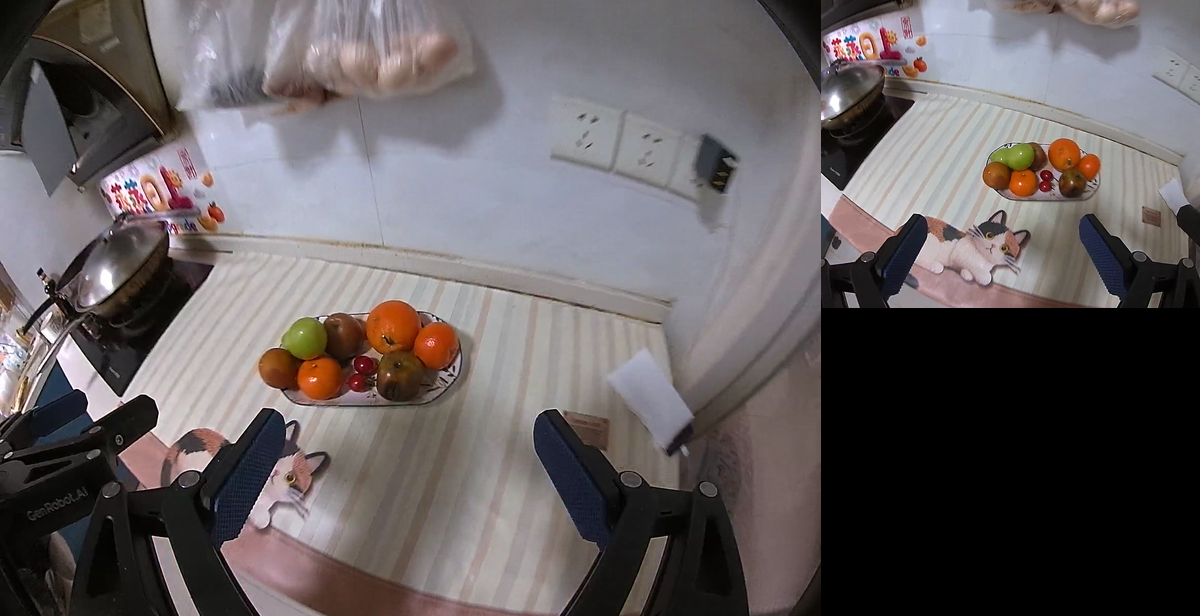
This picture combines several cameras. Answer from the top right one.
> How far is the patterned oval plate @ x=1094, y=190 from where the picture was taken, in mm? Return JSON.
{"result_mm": 455}
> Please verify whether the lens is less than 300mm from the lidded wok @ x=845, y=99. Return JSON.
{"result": false}
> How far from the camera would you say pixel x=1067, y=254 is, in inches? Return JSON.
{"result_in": 14.0}
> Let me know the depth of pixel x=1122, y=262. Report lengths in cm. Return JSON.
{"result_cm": 6.6}
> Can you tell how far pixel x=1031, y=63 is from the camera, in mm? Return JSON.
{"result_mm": 488}
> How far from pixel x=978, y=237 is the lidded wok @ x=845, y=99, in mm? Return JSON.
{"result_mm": 516}
